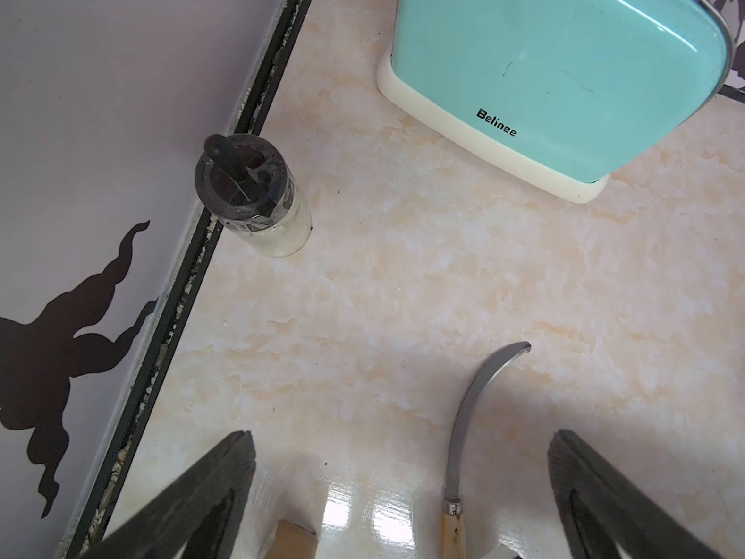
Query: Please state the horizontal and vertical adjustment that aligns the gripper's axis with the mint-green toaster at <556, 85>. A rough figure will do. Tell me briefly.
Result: It's 13 centimeters to the right and 10 centimeters up.
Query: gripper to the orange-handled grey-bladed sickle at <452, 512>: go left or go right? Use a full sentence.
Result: The lateral correction needed for the orange-handled grey-bladed sickle at <452, 512> is to the right.
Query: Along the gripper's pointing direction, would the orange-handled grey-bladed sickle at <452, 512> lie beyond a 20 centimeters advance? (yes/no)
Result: no
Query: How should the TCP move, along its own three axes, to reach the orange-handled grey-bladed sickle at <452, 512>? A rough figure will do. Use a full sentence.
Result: It's 5 centimeters to the right, 22 centimeters down and 10 centimeters forward.
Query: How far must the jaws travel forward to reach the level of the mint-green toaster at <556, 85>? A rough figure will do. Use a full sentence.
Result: Ignoring sideways offset, the mint-green toaster at <556, 85> is ahead of the fingertips along the gripper's pointing direction by 22 centimeters.
